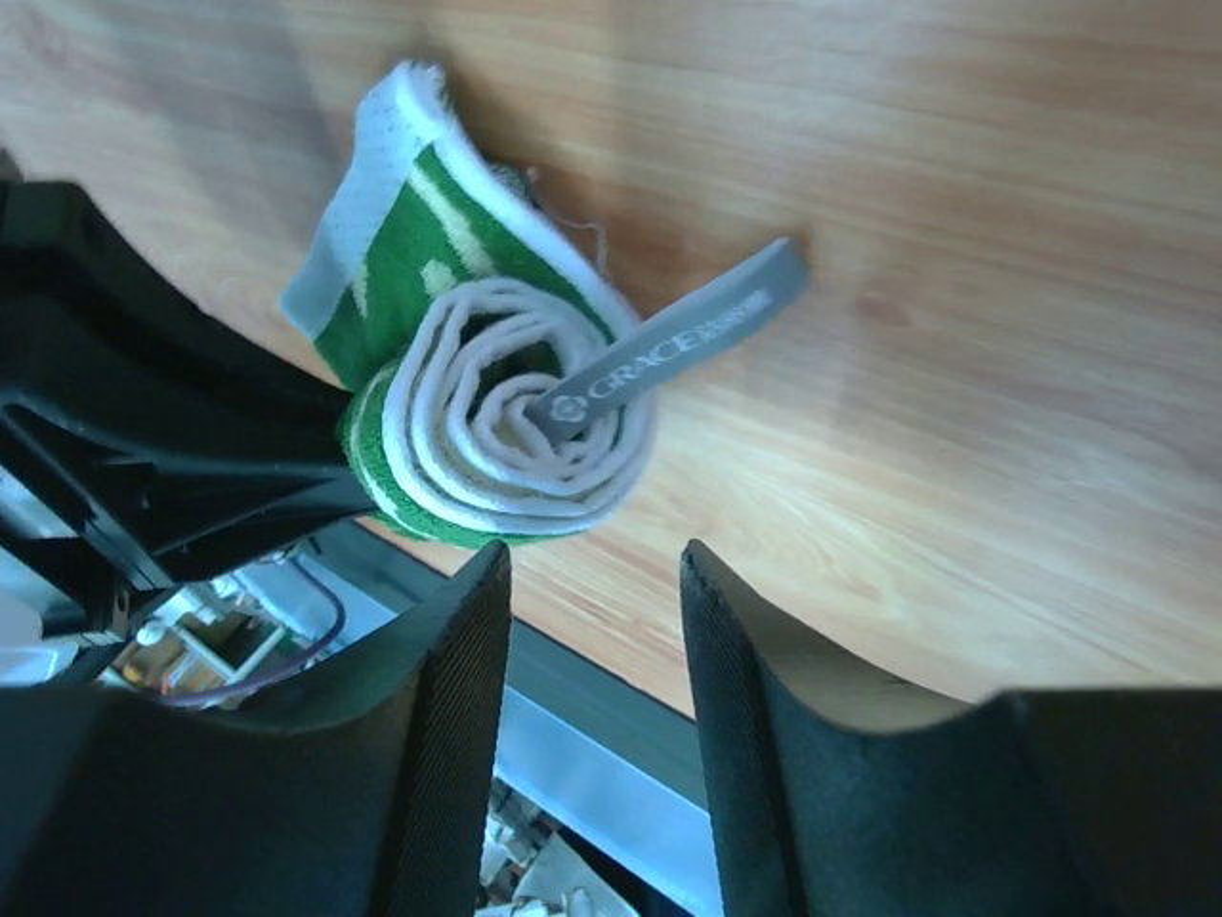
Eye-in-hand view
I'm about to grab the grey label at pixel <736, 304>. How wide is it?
approx. 1.1 cm
